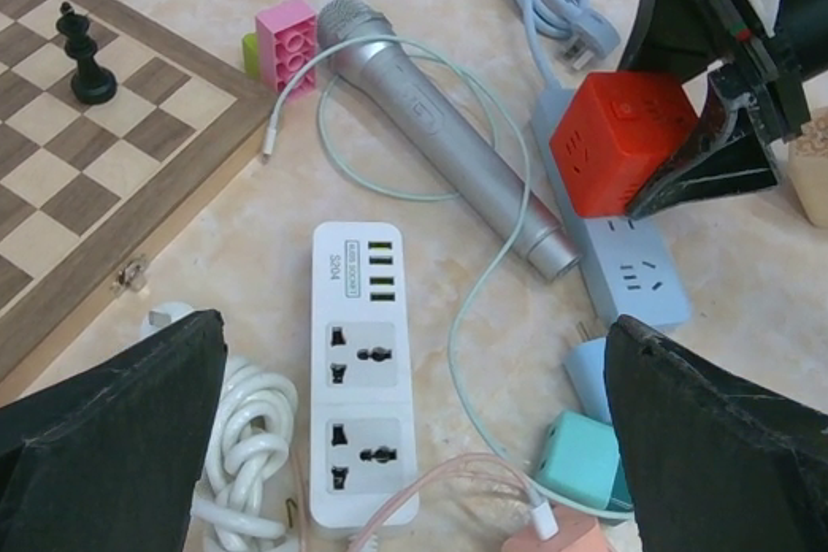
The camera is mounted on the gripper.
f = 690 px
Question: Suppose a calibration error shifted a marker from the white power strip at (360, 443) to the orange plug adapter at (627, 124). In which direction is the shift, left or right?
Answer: right

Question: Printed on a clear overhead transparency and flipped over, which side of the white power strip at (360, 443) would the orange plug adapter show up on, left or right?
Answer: left

